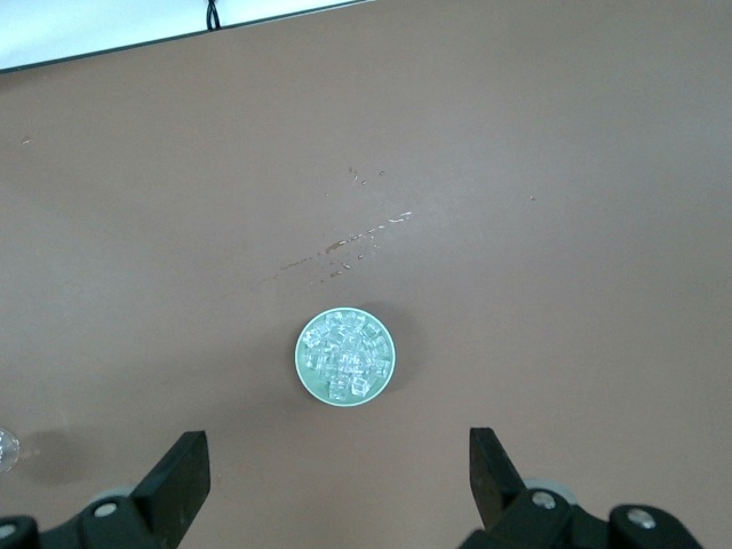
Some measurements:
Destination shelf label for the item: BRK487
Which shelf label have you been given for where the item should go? The item should go to the shelf labelled BRK487.
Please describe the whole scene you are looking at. I see a smooth greyish-brown surface with a round, pale green bowl of clear cubes near the middle and some droplets and wet streaks beyond it. My dark gripper fingers reach in from the bottom corners, and part of a clear, round object shows at the left edge. At the top left there is a bright area with a dark cord or loop hanging over its edge.
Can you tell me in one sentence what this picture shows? A small pale green bowl full of clear, ice-like cubes sits on a plain surface in front of my open gripper.
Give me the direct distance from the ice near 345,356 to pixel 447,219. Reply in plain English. roughly 0.244 meters
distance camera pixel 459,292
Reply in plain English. Close to 0.644 meters.
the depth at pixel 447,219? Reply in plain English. Approximately 0.641 meters.
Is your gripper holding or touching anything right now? No, my gripper is open and isn't holding or touching anything.
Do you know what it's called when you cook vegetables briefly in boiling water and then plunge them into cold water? Blanching.
